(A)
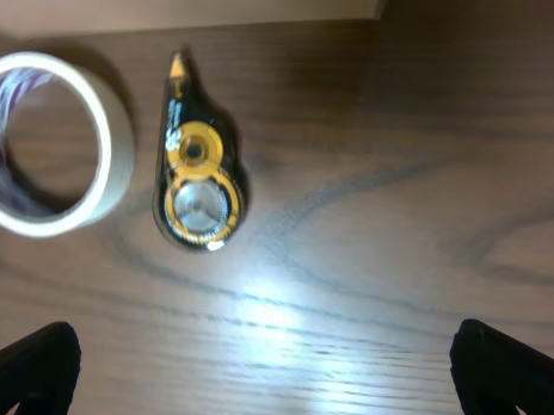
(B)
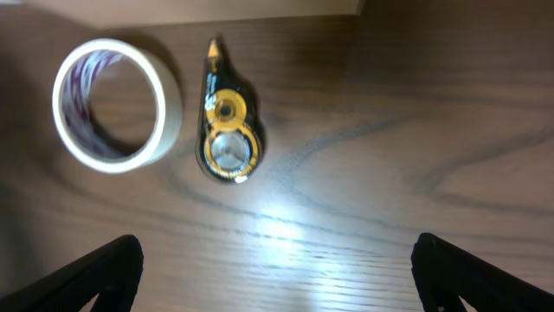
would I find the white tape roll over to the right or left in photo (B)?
Left
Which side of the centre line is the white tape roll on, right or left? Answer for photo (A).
Left
